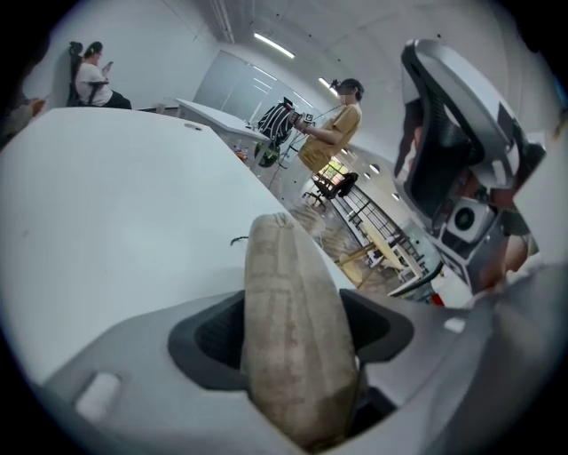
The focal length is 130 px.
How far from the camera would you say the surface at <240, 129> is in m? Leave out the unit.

0.68

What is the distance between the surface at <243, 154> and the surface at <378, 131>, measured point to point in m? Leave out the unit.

4.18

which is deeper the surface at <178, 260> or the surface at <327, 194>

surface at <327, 194>

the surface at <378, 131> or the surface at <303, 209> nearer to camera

surface at <303, 209>

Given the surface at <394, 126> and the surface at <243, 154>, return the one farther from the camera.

surface at <394, 126>

